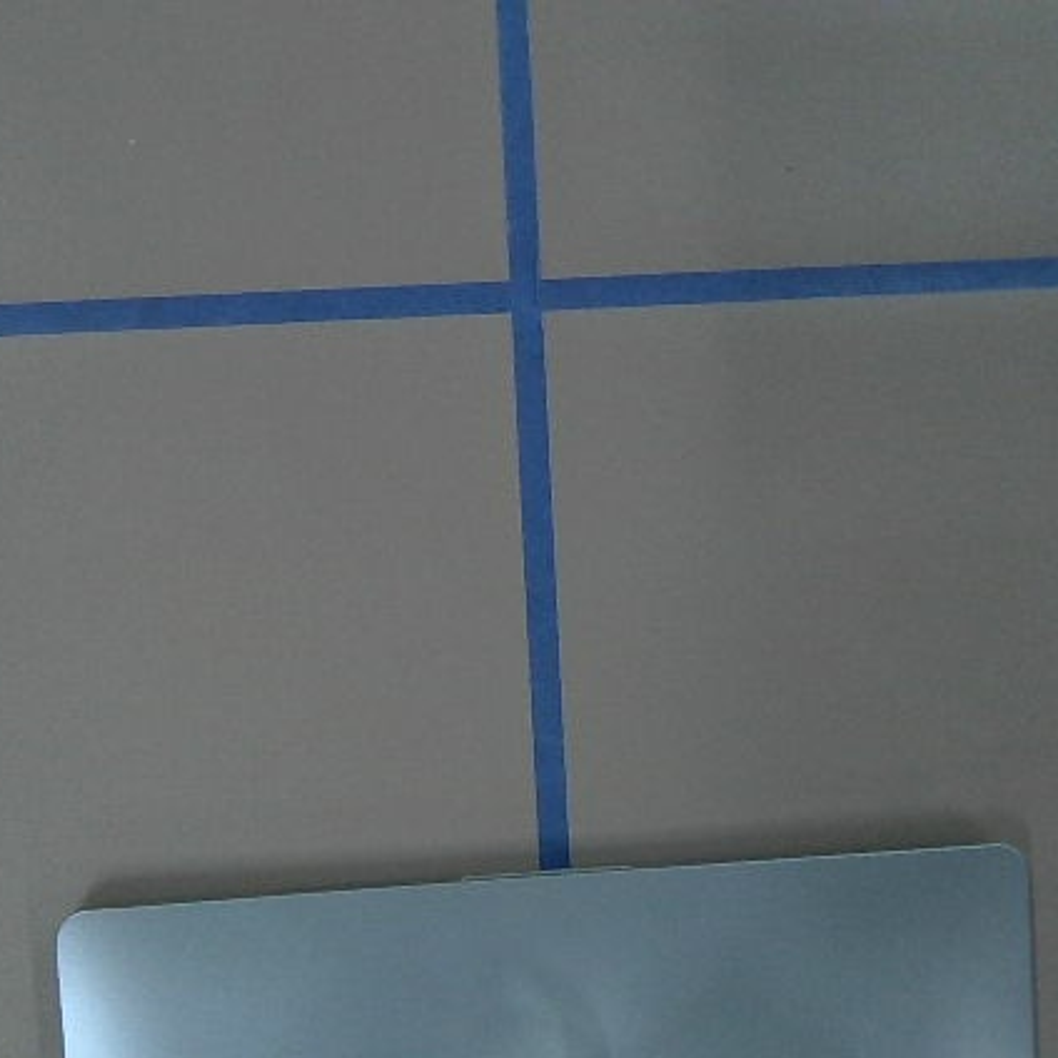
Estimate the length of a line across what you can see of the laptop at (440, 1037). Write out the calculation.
Actual size ≈ 30.7 cm
Edges: (66, 1048), (1031, 1021)
Size in the image = sqrt((1031 - 66)^2 + (1048 - 1021)^2) = 965 px
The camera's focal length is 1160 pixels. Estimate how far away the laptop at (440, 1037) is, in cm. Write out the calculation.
Distance = focal length * actual size / size in the image = 1160 * 30.7 / 965 = 36.9 cm
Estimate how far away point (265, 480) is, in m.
0.367
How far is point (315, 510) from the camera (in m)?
0.368
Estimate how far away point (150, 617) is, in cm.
36.7
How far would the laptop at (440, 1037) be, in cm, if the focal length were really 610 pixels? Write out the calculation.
Distance = focal length * actual size / size in the image = 610 * 30.7 / 965 = 19.4 cm
